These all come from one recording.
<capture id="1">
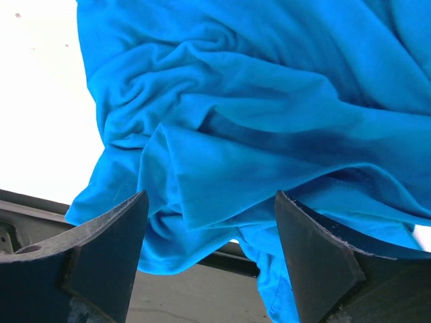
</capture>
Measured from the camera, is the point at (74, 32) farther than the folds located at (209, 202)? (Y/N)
Y
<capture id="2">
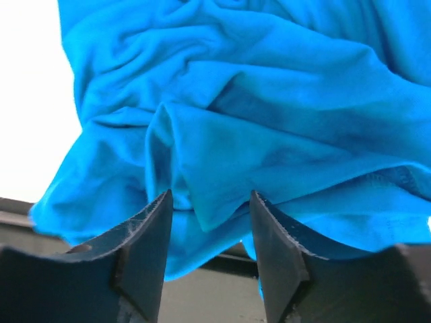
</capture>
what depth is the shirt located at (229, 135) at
The distance between the lens and the shirt located at (229, 135) is 142 millimeters.
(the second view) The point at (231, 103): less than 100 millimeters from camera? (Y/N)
N
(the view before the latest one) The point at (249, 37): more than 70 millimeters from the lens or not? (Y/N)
Y
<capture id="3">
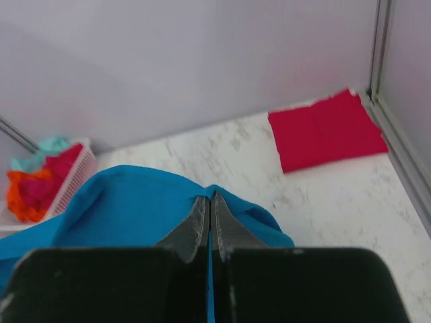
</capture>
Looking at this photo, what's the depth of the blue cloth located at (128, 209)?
In camera coordinates, the blue cloth located at (128, 209) has a depth of 281 millimeters.
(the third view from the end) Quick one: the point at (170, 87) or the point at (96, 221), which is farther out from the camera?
Checking the point at (96, 221) against the point at (170, 87), the farther from the camera turns out to be the point at (170, 87).
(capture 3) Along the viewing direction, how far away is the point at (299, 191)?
The estimated depth of the point at (299, 191) from the camera is 637 millimeters.
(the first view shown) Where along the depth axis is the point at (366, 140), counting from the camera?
In camera coordinates, the point at (366, 140) has a depth of 140 millimeters.
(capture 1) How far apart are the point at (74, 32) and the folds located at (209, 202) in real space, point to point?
The distance separating the point at (74, 32) and the folds located at (209, 202) is roughly 163 millimeters.
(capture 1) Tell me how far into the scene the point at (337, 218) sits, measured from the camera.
Relative to the camera, the point at (337, 218) sits at a depth of 157 millimeters.
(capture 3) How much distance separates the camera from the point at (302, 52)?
The range from the camera to the point at (302, 52) is 702 millimeters.
